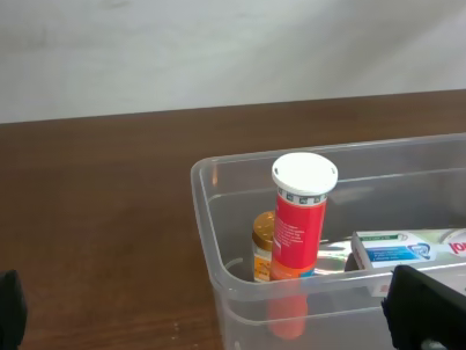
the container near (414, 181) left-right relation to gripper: Right
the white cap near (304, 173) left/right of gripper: Right
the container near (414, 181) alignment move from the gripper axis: 18 cm right, 10 cm down
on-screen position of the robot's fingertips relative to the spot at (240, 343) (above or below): Above
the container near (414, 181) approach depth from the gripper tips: 22 cm
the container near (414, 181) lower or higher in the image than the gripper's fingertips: Higher
